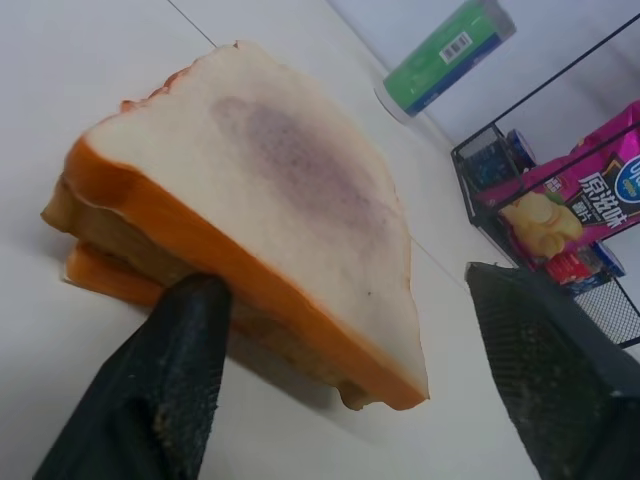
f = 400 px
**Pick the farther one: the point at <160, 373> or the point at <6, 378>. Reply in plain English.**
Looking at the point at <160, 373> and the point at <6, 378>, the one further back is the point at <6, 378>.

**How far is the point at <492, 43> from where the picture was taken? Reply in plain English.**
The range from the camera to the point at <492, 43> is 39.2 cm.

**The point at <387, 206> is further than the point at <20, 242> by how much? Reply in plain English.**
The front-to-back separation from the point at <20, 242> back to the point at <387, 206> is 7.7 cm.

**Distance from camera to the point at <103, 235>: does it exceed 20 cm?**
No

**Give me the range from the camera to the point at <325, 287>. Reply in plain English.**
The point at <325, 287> lies at roughly 10.4 cm from the camera.

